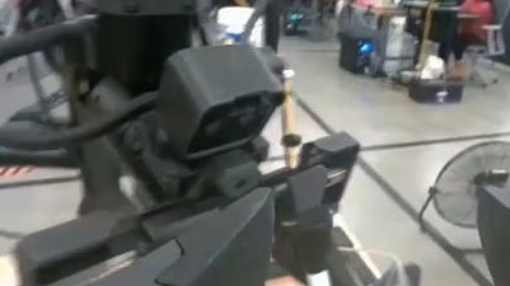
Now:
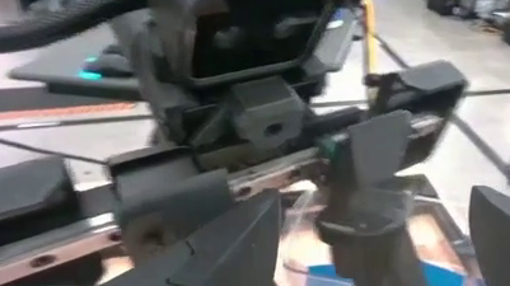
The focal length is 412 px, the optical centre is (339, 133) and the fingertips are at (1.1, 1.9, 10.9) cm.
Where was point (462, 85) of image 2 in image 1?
[358, 147]
